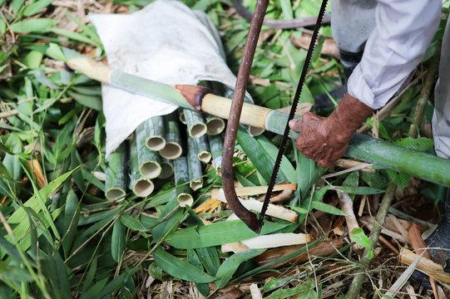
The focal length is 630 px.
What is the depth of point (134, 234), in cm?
128.0
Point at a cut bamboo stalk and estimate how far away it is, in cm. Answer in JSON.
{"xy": [302, 257], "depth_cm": 118.7}
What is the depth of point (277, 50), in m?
1.65
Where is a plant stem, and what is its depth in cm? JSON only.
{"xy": [424, 95], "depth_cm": 138.3}
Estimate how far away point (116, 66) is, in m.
1.43
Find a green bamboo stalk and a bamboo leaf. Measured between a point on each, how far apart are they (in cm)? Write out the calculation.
Green bamboo stalk: pixel (399, 159), depth ≈ 107.2 cm
Bamboo leaf: pixel (217, 234), depth ≈ 119.9 cm
Difference in the image plane ≈ 34.6 cm
Depth difference = 119.9 - 107.2 = 12.7 cm
Total distance = √(difference in the image plane² + depth difference²) = √(34.6² + 12.7²) = 36.9 cm
